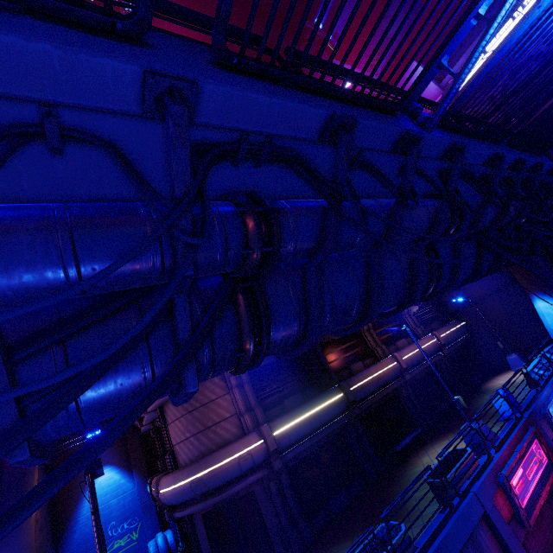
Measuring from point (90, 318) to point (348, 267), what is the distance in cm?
395

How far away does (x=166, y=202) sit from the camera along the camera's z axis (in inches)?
89.4

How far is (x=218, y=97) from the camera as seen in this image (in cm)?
243

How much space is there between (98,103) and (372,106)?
334 centimetres

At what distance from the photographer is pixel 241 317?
3646 mm

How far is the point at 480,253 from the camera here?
25.8ft

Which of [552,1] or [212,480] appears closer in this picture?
[552,1]

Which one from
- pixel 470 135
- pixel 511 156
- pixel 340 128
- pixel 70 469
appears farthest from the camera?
pixel 511 156

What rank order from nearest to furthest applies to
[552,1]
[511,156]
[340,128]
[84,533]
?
[340,128] < [552,1] < [511,156] < [84,533]

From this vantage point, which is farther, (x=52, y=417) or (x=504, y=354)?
(x=504, y=354)

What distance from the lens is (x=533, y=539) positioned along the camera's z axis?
31.9ft

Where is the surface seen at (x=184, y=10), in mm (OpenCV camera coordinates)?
(-1087, -3140, 3268)

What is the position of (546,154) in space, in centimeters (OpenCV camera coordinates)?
(839, -380, 859)

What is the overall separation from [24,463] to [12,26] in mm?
3392

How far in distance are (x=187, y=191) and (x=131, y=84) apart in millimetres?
837

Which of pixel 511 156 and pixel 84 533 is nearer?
pixel 511 156

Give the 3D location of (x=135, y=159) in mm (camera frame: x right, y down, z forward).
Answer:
(-1358, -1126, 2658)

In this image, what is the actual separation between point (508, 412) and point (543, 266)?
977 centimetres

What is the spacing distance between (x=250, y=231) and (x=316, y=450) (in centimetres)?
1425

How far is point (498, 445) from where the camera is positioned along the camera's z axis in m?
10.6

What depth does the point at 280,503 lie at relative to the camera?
38.3ft

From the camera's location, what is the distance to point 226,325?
11.7ft

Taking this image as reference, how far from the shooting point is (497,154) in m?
5.91
